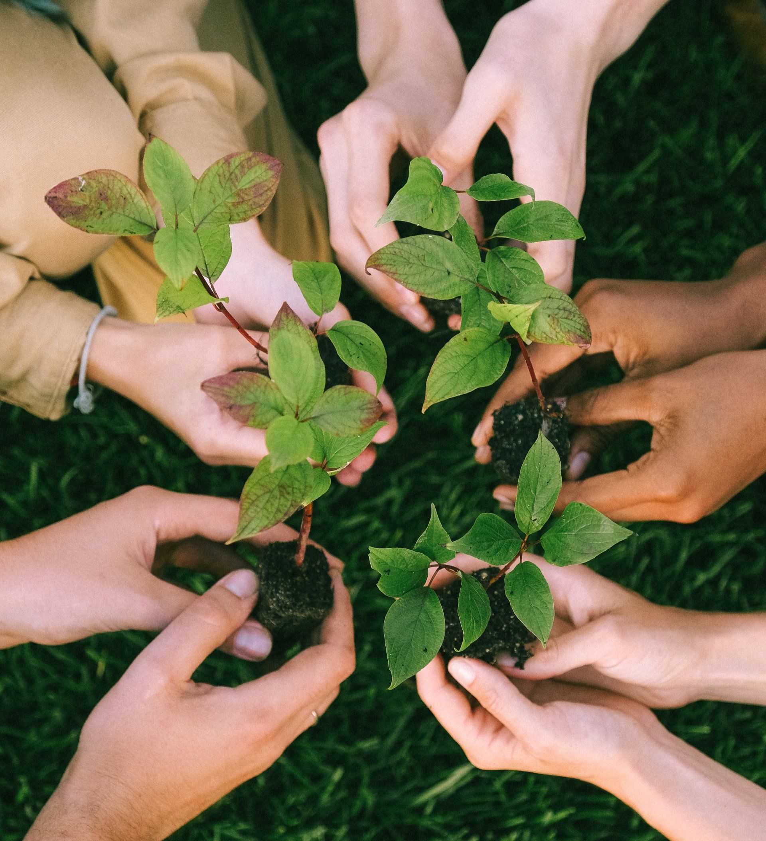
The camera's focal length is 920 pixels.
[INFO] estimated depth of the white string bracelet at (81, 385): 51.3 centimeters
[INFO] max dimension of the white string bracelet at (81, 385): 6.0 centimeters
